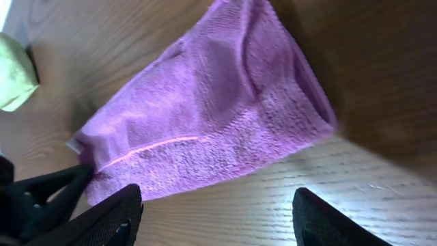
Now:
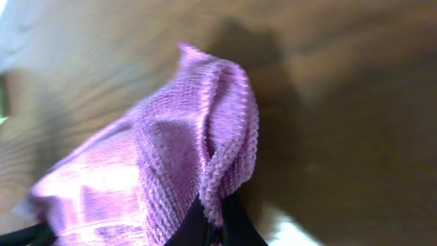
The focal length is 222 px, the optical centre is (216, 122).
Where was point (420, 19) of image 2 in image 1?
out of view
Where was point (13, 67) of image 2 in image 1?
[37, 39]
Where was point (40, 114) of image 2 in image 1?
[72, 75]
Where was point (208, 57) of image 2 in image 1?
out of view
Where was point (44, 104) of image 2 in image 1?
[74, 65]
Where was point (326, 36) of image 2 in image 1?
out of view
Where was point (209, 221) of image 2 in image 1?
on the gripper
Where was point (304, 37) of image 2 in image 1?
out of view
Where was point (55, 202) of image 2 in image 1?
[99, 141]
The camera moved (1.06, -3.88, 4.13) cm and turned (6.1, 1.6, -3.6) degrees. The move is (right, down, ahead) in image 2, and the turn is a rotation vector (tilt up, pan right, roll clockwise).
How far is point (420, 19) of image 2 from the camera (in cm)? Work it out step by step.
Match in image 1: out of view, so can't triangulate
Depth ≈ 7.4 cm
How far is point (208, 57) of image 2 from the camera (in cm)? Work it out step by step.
Match in image 1: out of view, so can't triangulate
Depth ≈ 12.4 cm
